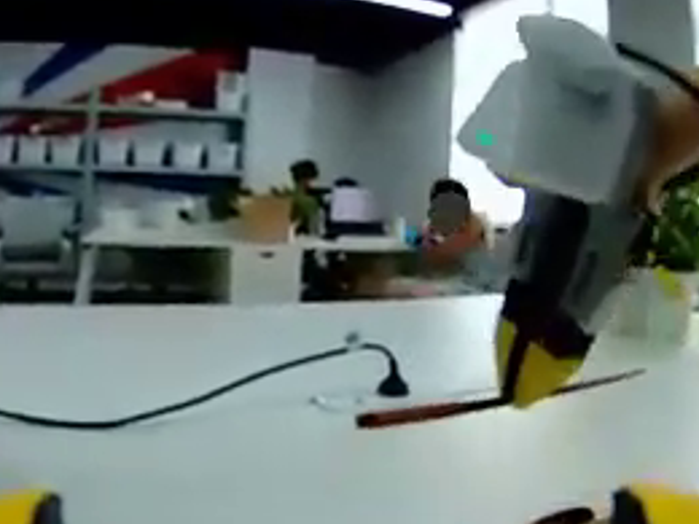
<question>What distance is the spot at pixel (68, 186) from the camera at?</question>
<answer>around 171.1 inches</answer>
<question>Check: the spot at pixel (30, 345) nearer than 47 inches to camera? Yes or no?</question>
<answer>yes</answer>
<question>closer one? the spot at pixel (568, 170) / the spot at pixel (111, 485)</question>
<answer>the spot at pixel (568, 170)</answer>
